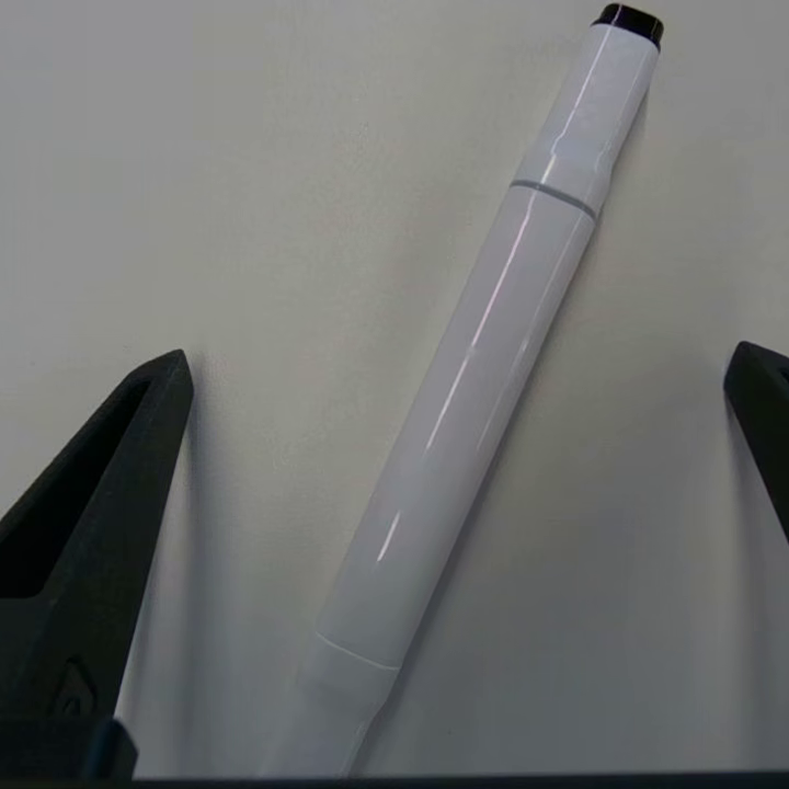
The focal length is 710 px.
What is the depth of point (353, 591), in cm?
11.6
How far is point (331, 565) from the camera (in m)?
0.13
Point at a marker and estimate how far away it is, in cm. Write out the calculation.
Location: (537, 239)
Edges: (423, 380), (509, 418)
Size in pixels = sqrt((509 - 423)**2 + (418 - 380)**2) = 94 px
True size ~ 1.6 cm
Distance = focal length * true size / size in pixels = 710 * 1.6 / 94 = 12.1 cm
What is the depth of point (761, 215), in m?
0.13
